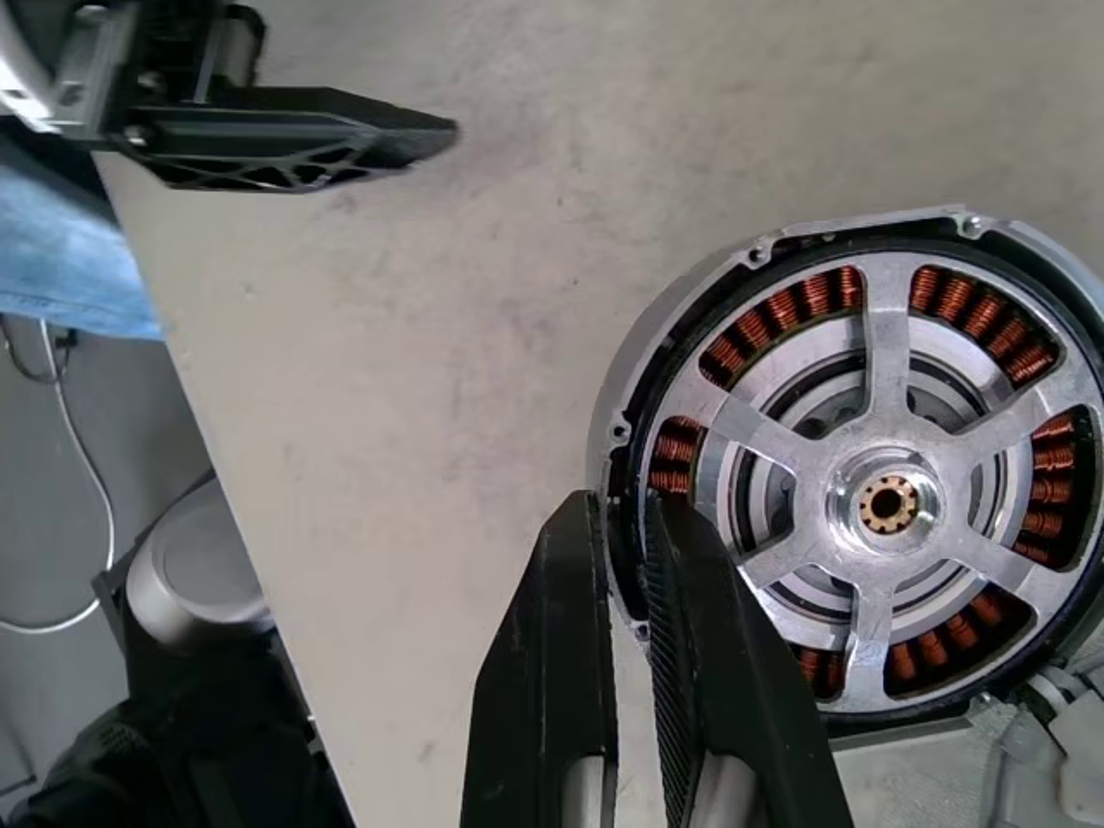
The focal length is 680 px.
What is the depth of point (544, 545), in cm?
8.2
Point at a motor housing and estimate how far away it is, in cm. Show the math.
Position in the image: (861, 502)
Edges: (846, 221), (846, 718)
Size in pixels = 718 - 221 = 497 px
Real size ≈ 7.1 cm
Distance from the camera = focal length × real size / size in pixels = 680 × 7.1 / 497 = 9.7 cm
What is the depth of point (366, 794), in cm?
19.3
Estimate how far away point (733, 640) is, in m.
0.068
